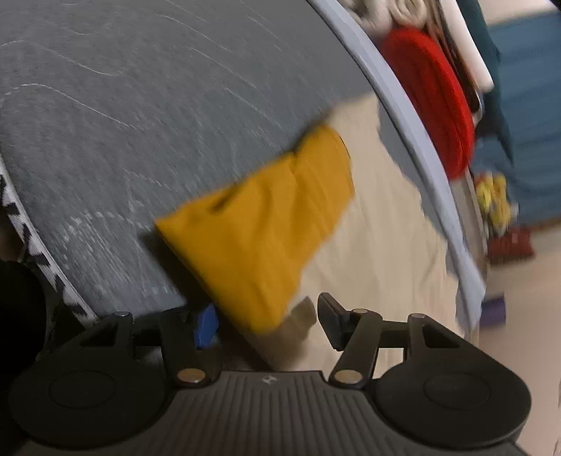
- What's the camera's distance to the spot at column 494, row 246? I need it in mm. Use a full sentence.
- Seen from the camera, the spot at column 494, row 246 lies at a depth of 1390 mm.
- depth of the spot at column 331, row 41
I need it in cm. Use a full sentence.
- The spot at column 331, row 41 has a depth from the camera of 52.3 cm.
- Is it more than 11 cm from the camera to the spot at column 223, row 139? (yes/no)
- yes
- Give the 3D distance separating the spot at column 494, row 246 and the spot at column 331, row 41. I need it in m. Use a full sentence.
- The spot at column 494, row 246 and the spot at column 331, row 41 are 1.707 m apart.
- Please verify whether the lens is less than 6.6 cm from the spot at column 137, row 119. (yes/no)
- no
